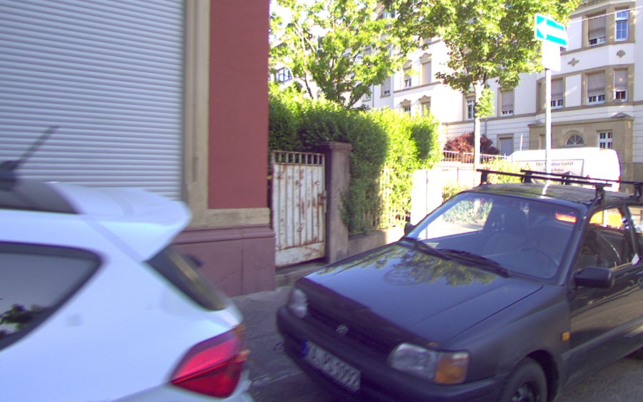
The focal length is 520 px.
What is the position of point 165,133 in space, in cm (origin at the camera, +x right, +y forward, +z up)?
(-159, 551, 67)

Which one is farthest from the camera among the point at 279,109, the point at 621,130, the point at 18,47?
the point at 621,130

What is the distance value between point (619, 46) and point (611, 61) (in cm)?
82

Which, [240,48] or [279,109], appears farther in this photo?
[279,109]

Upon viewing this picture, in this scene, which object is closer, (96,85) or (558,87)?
(96,85)

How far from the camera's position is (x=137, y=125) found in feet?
17.5

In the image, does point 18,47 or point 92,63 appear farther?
point 92,63

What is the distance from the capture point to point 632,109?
84.1ft

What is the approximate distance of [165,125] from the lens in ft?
18.0

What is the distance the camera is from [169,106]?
5.49 m

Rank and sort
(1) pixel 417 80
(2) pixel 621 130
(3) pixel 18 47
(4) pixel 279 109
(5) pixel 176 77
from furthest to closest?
(1) pixel 417 80
(2) pixel 621 130
(4) pixel 279 109
(5) pixel 176 77
(3) pixel 18 47

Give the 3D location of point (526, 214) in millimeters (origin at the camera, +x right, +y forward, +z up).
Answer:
(1698, 4171, -108)

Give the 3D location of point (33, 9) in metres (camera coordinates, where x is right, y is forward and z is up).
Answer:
(-2.52, 4.77, 1.63)

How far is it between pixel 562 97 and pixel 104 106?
29483mm

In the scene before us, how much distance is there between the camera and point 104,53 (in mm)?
5109

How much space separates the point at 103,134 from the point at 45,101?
54 centimetres

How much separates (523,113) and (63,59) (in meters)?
32.0

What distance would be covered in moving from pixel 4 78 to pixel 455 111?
36.8 metres

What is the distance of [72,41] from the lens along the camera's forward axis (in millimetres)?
4948

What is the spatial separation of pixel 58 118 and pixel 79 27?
84cm

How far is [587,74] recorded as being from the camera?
90.2ft

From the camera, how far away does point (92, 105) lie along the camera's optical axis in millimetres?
5078

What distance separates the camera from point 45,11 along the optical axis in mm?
4854
